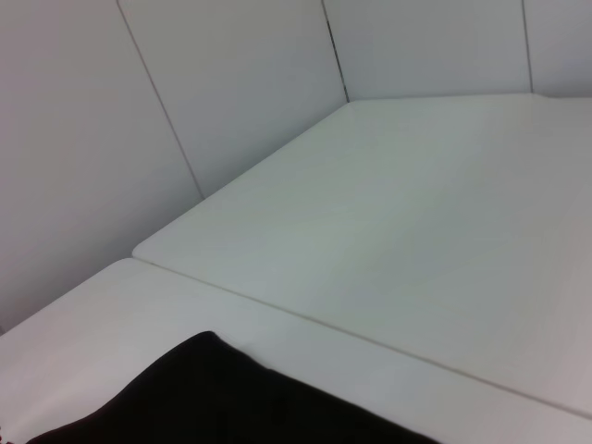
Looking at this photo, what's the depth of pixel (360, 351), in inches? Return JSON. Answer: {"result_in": 20.8}
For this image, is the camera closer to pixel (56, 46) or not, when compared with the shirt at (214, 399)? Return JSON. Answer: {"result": false}
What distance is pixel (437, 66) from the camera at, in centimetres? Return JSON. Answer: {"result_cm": 100.3}
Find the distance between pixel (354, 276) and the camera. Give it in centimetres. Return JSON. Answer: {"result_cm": 63.6}
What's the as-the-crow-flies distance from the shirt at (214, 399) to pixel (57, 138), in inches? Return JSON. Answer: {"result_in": 20.7}
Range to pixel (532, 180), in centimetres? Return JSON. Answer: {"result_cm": 69.3}
